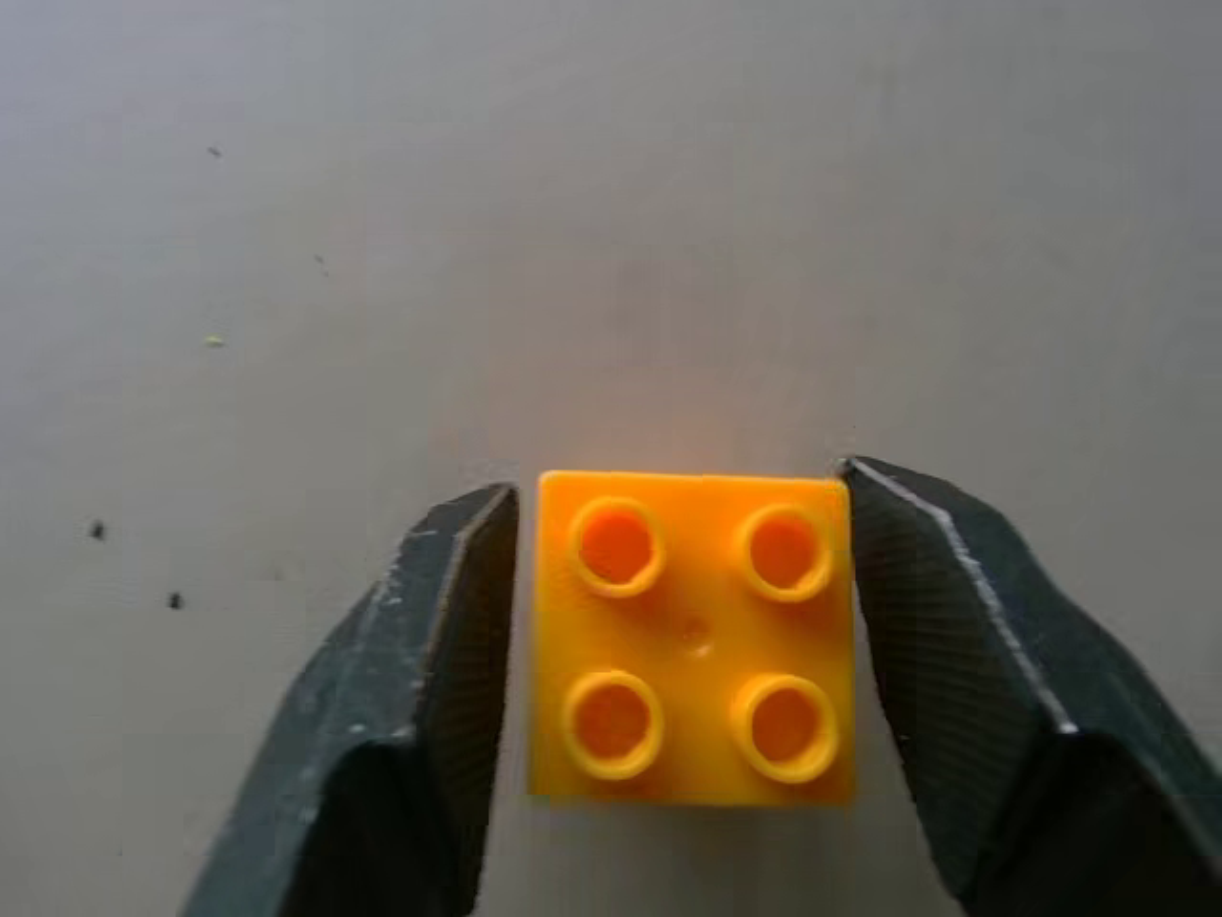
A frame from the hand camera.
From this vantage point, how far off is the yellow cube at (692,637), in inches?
3.4
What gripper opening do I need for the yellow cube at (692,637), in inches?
1.4
